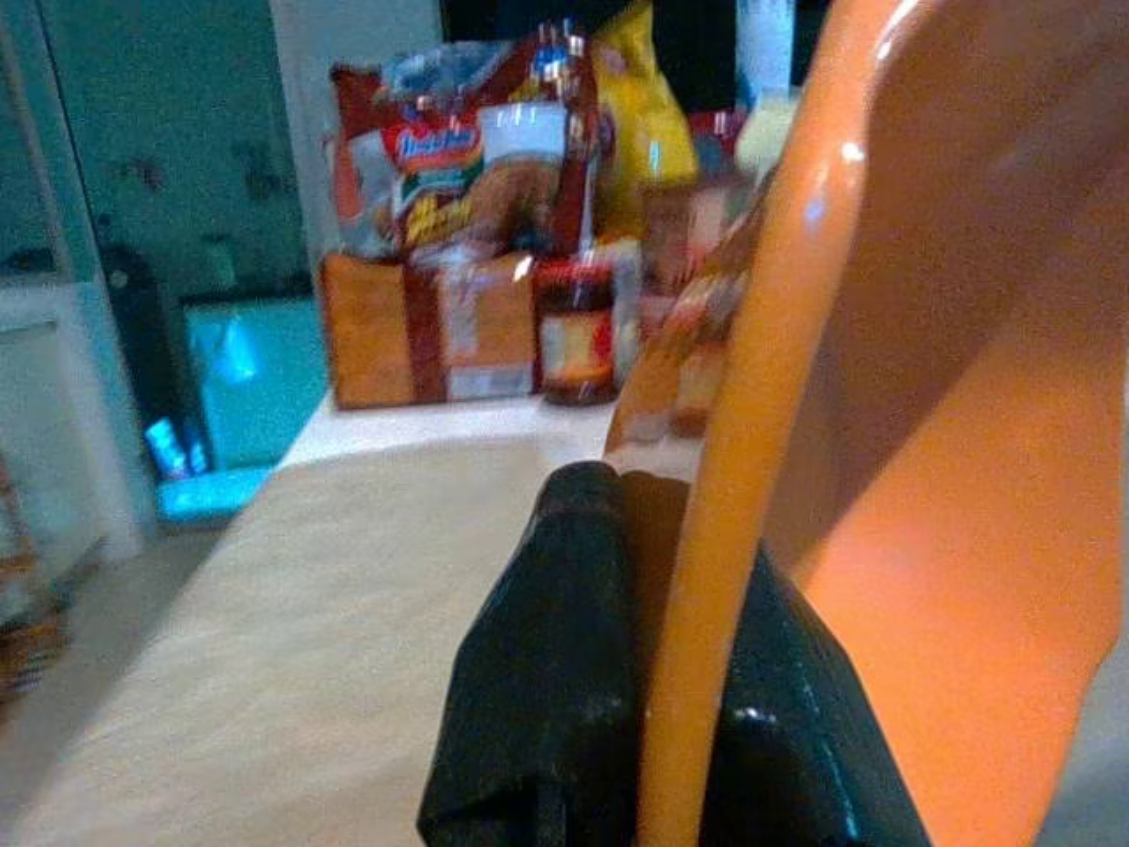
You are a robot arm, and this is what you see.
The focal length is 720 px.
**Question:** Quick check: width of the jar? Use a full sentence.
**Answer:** The physical width of the jar comes out to 5 centimetres.

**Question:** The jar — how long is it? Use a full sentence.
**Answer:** End to end, the jar spans about 11 centimetres.

